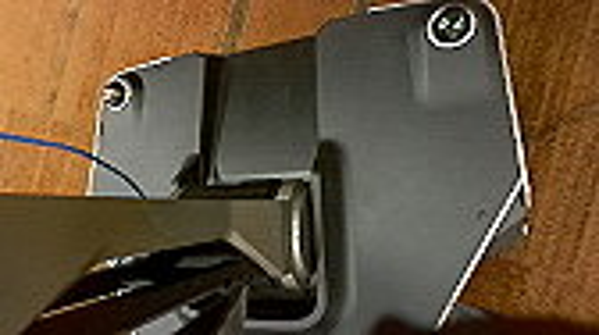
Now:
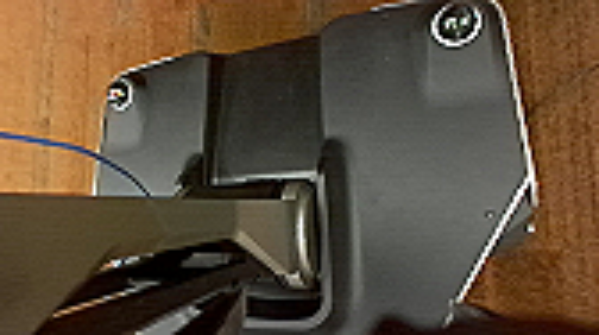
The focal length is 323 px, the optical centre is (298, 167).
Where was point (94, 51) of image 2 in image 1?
out of view
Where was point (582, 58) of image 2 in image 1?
out of view
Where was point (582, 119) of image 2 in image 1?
out of view
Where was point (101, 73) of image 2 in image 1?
out of view
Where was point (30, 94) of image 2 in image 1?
out of view
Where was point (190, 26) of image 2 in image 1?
out of view
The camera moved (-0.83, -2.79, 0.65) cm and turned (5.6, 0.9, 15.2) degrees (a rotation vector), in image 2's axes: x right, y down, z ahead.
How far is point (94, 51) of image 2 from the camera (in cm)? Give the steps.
Match in image 1: out of view, so can't triangulate
Depth by eye ≈ 100.2 cm
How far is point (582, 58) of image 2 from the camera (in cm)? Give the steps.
Match in image 1: out of view, so can't triangulate
Depth by eye ≈ 57.3 cm
